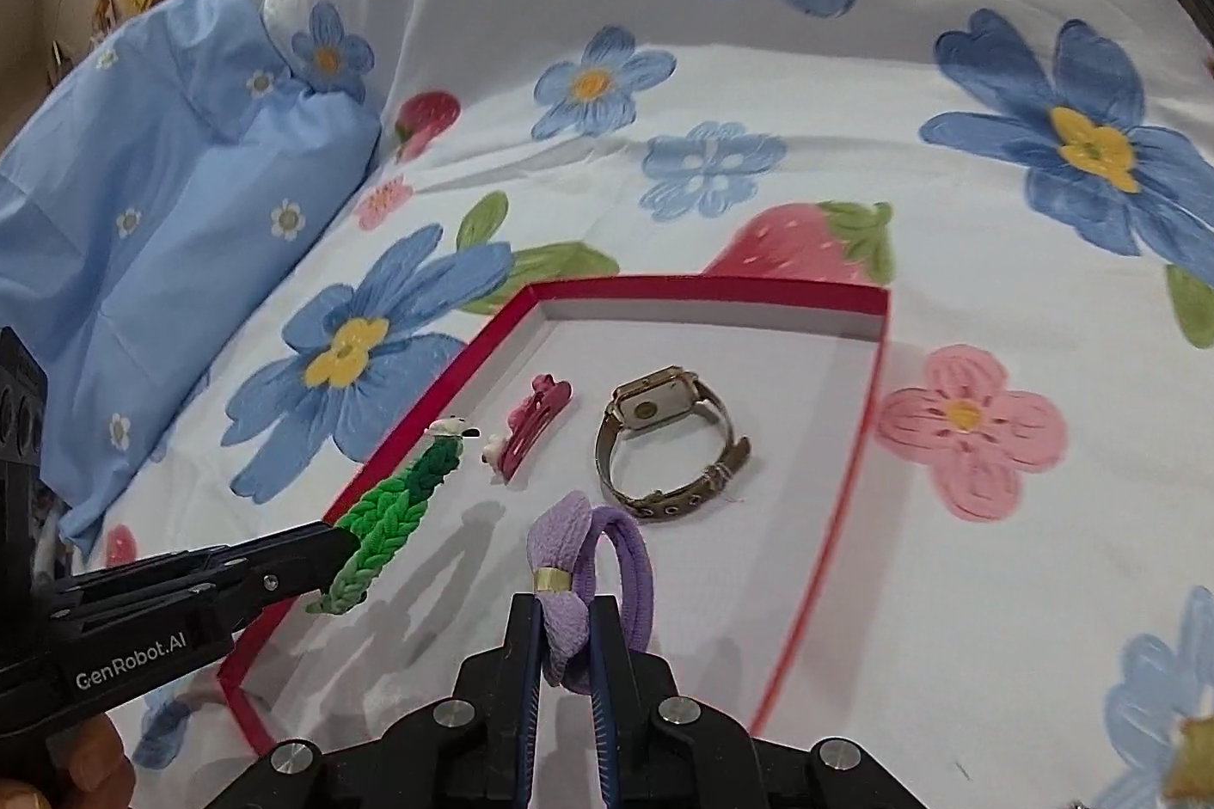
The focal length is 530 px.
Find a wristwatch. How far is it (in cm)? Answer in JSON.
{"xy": [673, 393], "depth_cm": 21.8}
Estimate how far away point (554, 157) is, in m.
0.399
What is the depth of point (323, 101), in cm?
52.8
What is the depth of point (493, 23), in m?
0.387
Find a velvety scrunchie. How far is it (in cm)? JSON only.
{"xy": [563, 536], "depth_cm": 14.2}
